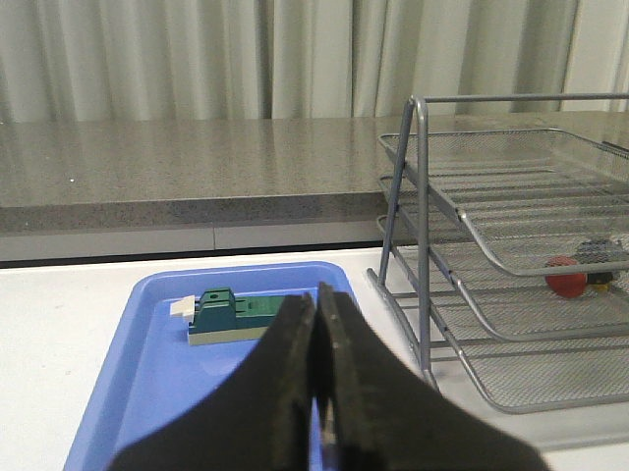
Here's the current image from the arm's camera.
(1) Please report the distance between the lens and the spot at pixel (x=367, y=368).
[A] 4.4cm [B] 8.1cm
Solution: [B]
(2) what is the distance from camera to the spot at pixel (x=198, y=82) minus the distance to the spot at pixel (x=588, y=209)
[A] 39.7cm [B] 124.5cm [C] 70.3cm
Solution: [C]
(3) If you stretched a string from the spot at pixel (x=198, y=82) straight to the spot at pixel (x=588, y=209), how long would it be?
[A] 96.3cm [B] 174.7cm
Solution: [A]
